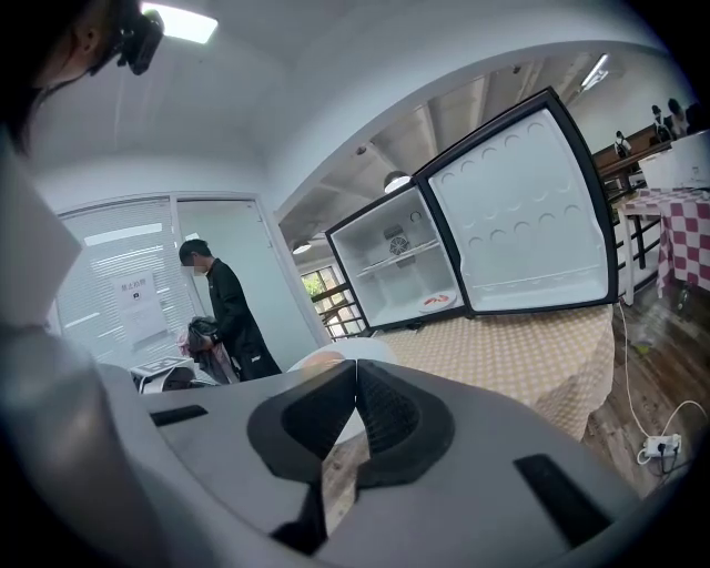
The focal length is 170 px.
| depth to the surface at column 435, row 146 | 335.7 cm |
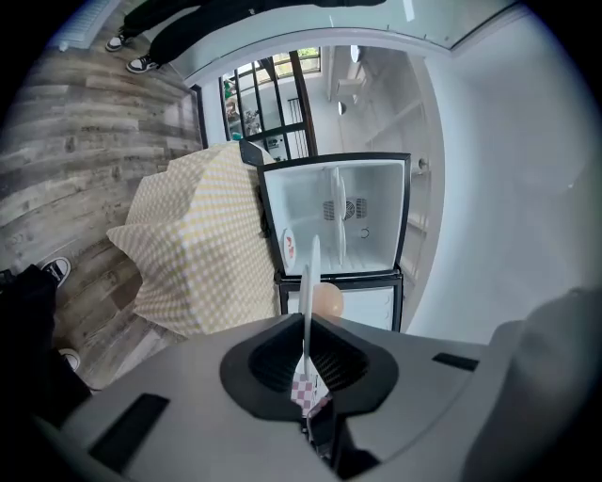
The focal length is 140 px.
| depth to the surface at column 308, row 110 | 88.9 cm |
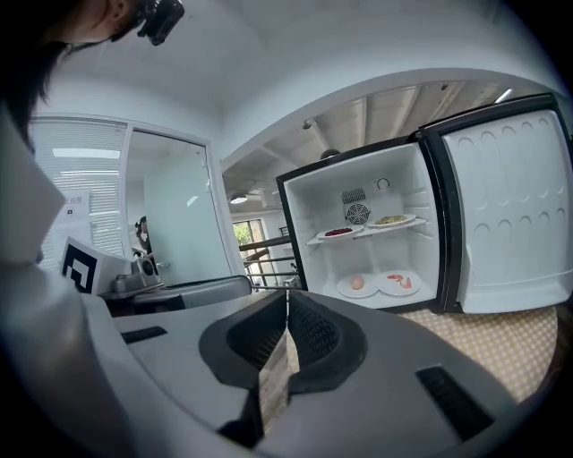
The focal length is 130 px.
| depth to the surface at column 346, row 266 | 53.9 cm |
